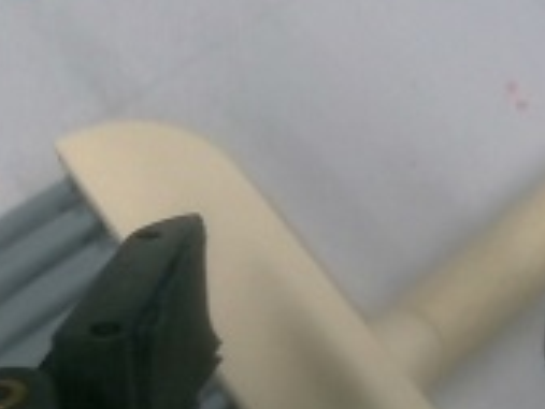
Along the camera's viewing axis, the spot at 407,101 is 19.6 cm out.
In this image, the depth of the spot at 291,11 is roughly 20.5 cm.
Depth-wise, of the spot at 511,8 and the spot at 4,191, the nearer is the spot at 4,191.
